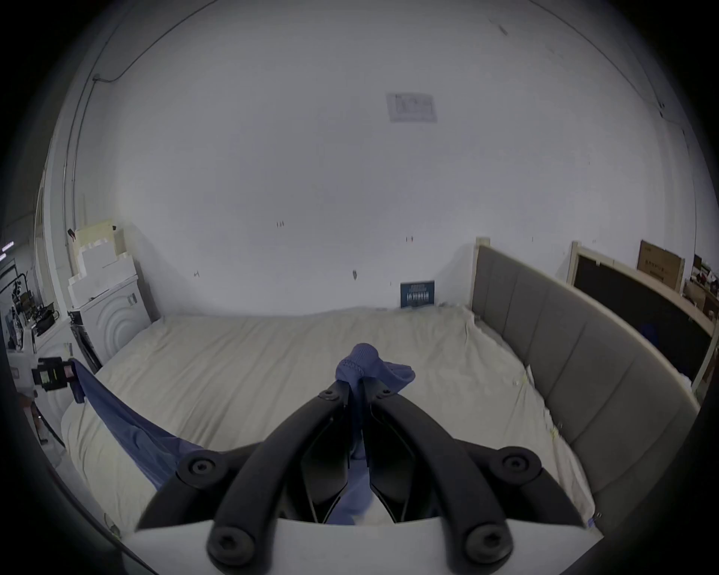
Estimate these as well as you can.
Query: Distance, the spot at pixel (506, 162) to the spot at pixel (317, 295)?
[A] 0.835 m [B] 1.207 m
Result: B
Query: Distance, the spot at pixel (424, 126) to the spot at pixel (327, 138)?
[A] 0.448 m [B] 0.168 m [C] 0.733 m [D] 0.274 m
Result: A
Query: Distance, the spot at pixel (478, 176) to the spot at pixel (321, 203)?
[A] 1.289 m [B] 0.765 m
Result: B
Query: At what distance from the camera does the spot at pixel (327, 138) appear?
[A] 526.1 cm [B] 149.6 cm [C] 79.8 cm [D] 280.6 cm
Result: C
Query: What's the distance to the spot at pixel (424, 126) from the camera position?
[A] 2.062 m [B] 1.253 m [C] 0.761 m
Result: C
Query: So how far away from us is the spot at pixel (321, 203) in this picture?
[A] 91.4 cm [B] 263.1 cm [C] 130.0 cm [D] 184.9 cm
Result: A
